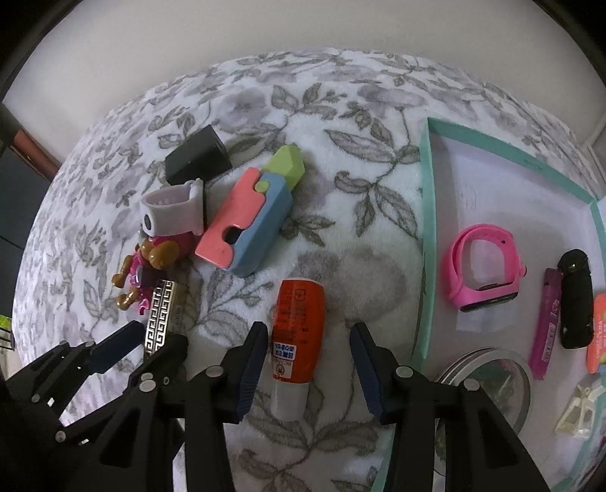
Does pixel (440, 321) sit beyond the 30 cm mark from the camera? Nope
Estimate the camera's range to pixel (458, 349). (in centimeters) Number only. 10.7
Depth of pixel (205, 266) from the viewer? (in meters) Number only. 0.150
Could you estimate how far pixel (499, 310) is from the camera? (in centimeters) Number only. 10.9
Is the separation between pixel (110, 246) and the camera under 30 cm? Yep
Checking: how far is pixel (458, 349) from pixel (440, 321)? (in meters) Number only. 0.020
